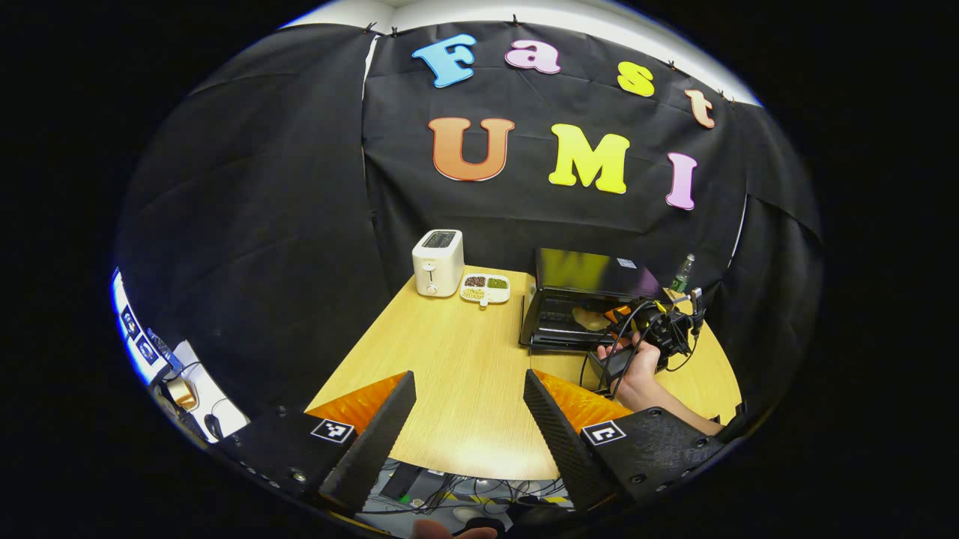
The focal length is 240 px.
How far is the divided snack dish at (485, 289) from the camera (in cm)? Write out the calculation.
Real span ≈ 14.4 cm
Edge pixels: (460, 290), (509, 290)
Span in pixels = 509 − 460 = 49 px
Distance = focal length × real span ÷ span in pixels = 240 × 14.4 ÷ 49 = 70.5 cm
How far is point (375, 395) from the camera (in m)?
0.106
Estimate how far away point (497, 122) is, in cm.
69.8
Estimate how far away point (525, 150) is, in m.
0.750
